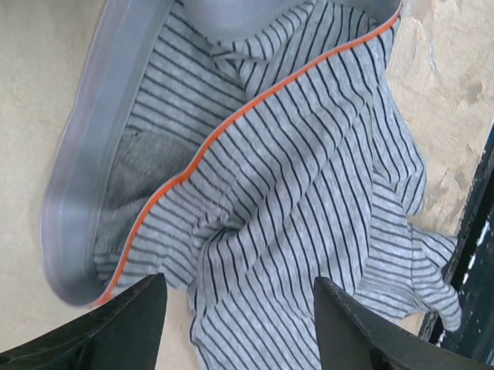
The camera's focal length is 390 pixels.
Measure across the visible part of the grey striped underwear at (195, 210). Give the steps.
Physical size: about 22.1 cm
Edge pixels: (42, 210), (420, 210)
Apparent size = 420 - 42 = 378 px
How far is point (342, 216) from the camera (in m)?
0.214
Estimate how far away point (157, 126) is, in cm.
19.9
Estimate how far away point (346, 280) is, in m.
0.231
